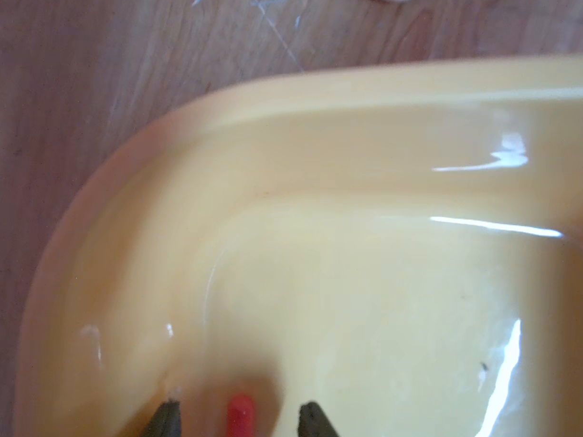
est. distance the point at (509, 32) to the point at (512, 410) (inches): 4.3
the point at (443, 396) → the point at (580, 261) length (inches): 2.1
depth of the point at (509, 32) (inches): 4.6
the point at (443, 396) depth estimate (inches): 4.3
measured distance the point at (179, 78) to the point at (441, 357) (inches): 5.0
